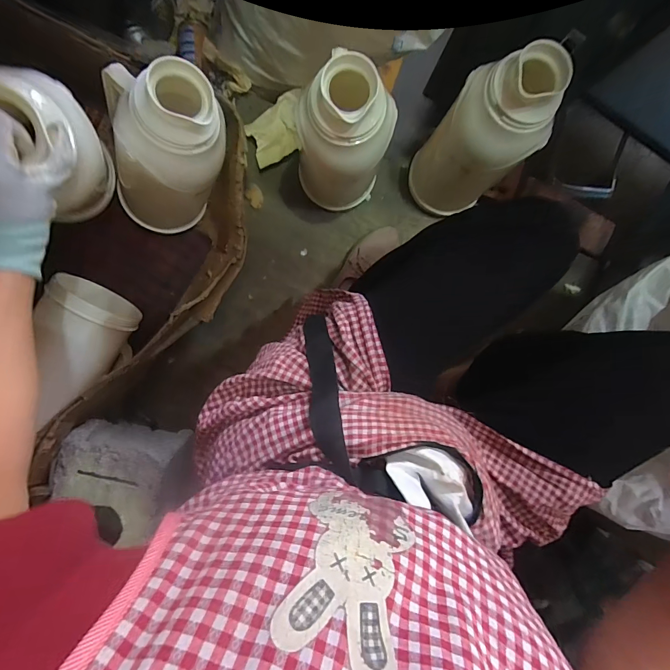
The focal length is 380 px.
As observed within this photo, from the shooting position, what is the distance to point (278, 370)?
0.415 m

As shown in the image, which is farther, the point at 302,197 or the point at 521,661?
the point at 302,197

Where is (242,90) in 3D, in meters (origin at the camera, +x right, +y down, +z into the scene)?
(-0.193, -0.512, 0.787)

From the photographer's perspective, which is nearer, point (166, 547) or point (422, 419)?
point (166, 547)

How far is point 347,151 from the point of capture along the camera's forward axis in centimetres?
54.7

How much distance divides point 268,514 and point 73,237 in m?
0.676

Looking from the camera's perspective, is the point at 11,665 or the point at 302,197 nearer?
the point at 11,665

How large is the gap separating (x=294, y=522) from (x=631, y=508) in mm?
521

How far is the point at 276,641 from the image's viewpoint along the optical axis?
0.496 ft

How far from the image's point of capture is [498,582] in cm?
22.3

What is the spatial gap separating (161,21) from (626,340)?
1.073 m

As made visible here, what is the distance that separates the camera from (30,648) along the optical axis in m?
0.162

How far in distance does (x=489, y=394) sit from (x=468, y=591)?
566 millimetres

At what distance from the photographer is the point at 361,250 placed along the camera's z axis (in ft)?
2.600

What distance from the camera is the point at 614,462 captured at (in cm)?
45.1

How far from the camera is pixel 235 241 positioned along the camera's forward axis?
72.7cm

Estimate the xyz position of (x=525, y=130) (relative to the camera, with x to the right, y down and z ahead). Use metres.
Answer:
(0.274, -0.294, 0.540)

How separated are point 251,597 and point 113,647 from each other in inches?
2.06

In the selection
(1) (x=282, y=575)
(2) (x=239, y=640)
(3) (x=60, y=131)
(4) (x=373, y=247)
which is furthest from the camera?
(4) (x=373, y=247)

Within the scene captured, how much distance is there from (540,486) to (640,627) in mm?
144

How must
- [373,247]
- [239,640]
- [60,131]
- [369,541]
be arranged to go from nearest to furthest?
[239,640], [369,541], [60,131], [373,247]

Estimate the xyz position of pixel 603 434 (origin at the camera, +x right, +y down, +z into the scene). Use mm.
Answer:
(341, 126, 476)

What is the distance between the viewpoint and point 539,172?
969 mm
